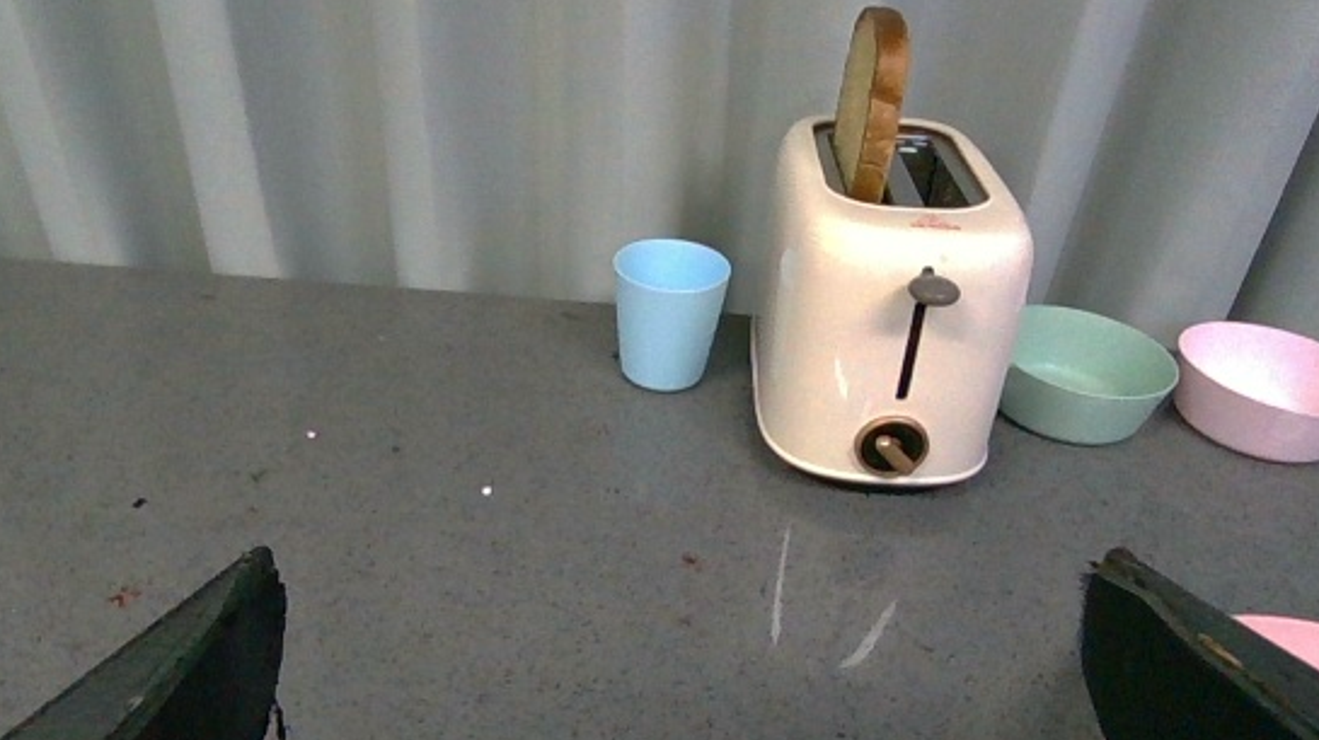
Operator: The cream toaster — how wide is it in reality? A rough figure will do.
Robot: Approx. 14 centimetres
